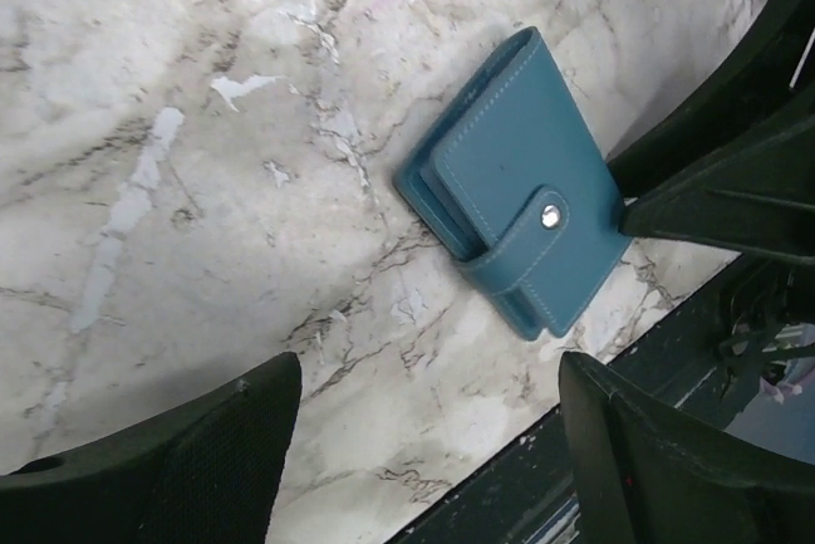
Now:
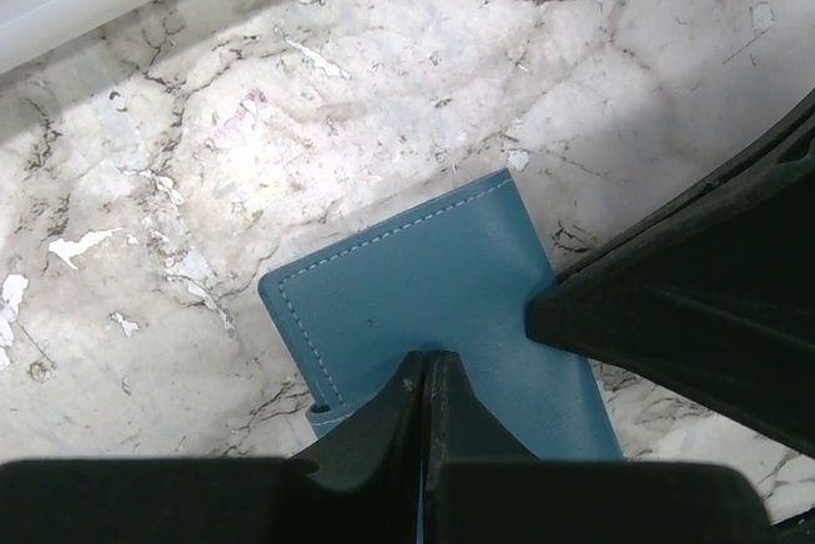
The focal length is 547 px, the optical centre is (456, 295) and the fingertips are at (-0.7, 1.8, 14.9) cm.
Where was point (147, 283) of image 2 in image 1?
[302, 134]
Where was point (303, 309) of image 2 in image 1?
[453, 158]
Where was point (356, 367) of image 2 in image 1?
[497, 208]
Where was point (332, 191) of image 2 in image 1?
[448, 76]
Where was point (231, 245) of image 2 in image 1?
[375, 109]
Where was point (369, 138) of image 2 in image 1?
[474, 39]
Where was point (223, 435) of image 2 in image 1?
[349, 287]
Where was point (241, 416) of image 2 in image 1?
[365, 268]
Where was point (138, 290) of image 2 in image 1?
[293, 141]
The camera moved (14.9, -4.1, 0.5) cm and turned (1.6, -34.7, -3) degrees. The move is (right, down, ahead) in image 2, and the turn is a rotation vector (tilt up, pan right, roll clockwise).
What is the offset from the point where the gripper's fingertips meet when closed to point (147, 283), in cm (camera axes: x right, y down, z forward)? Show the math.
Same point in image 1: (302, 134)
Lens distortion: small
Corrected for the turn = (302, 134) rotated by (-1.6, 34.7, 3) degrees = (653, 149)
Shift in x = 653 - 147 = 506 px
Pixels from centre = 653 - 456 = 197 px
Depth = (focal length · move right - pixels from centre · move ahead) / shift = (547 · 14.9 - 197 · 0.5) / 506 = (8150.3 - 98.5) / 506 = 8051.8 / 506 = 15.9 cm
Right of the camera = (x - centre x) · depth / focal length = (147 - 456) · 15.9 / 547 = -9.0 cm
Down from the camera = (y - centre y) · depth / focal length = (283 - 295) · 15.9 / 547 = -0.3 cm
From the fingertips = (right, down, depth) - fingertips = (-9.0, -0.3, 15.9) - (-0.7, 1.8, 14.9) = (-8.3, -2.1, 1.0) cm
Would closing now pinch that exact spot? no
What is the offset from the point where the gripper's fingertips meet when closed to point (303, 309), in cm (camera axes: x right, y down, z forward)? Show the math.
Same point in image 1: (453, 158)
Lens distortion: small
Corrected for the turn = (453, 158) rotated by (-1.6, 34.7, 3) degrees = (838, 157)
Shift in x = 838 - 303 = 535 px
Pixels from centre = 838 - 456 = 382 px
Depth = (focal length · move right - pixels from centre · move ahead) / shift = (547 · 14.9 - 382 · 0.5) / 535 = (8150.3 - 191) / 535 = 7959.3 / 535 = 14.9 cm
Right of the camera = (x - centre x) · depth / focal length = (303 - 456) · 14.9 / 547 = -4.2 cm
Down from the camera = (y - centre y) · depth / focal length = (309 - 295) · 14.9 / 547 = 0.4 cm
From the fingertips = (right, down, depth) - fingertips = (-4.2, 0.4, 14.9) - (-0.7, 1.8, 14.9) = (-3.5, -1.4, 0.0) cm
Would closing now pinch that exact spot? maybe
